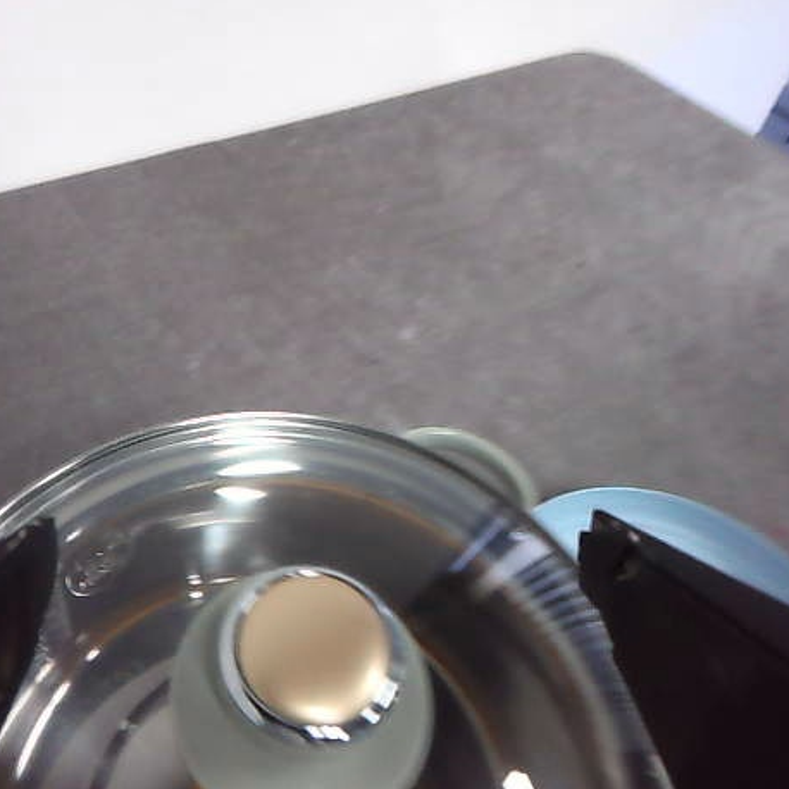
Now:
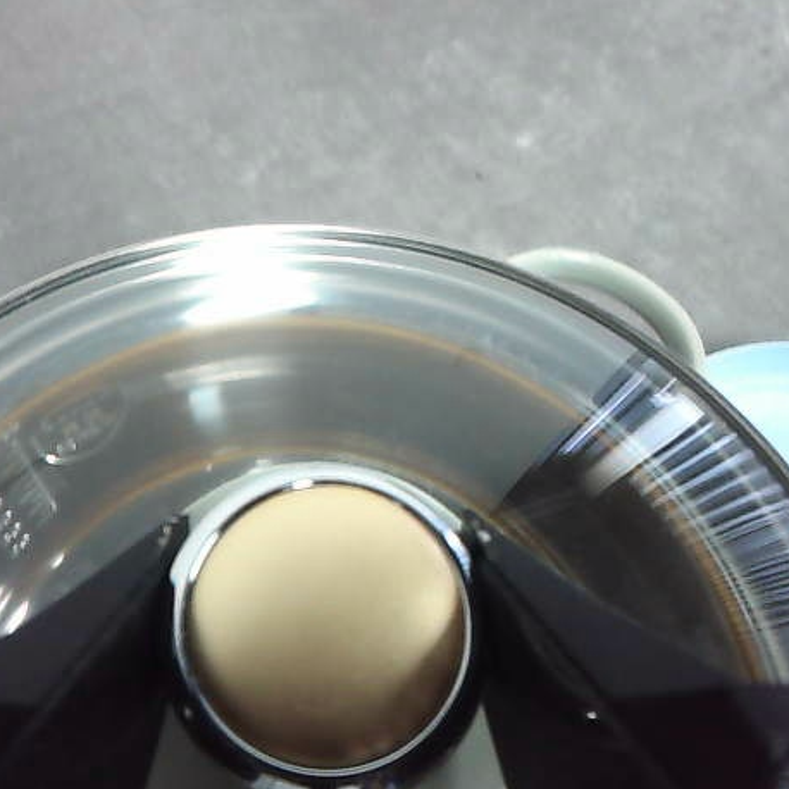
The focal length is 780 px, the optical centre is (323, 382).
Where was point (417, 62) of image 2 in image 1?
[322, 274]
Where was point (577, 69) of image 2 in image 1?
[443, 279]
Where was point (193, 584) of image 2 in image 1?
[243, 632]
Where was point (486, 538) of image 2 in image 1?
on the gripper
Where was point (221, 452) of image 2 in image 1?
[206, 579]
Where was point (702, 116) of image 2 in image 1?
[536, 315]
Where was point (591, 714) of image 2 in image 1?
on the gripper
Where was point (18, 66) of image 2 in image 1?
out of view
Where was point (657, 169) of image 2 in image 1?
[506, 355]
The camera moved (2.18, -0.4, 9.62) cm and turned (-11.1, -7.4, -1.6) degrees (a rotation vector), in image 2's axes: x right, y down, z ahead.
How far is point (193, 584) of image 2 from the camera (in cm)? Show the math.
Same point in image 1: (243, 632)
Lens distortion: small
Corrected for the turn = (243, 632) rotated by (11.1, 7.4, 1.6) degrees = (341, 471)
Disparity in x = 341 - 193 = 148 px
Pixels from centre = 341 - 323 = 18 px
Depth = (focal length * move right - pixels from centre * move ahead) / disparity = (780 * 2.18 - 18 * 9.62) / 148 = (1700.4 - 173.16) / 148 = 1527.24 / 148 = 10.3 cm
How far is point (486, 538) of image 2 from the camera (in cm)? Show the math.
Same point in image 1: it moves with the camera, so can't triangulate
Depth by eye: about 11.9 cm
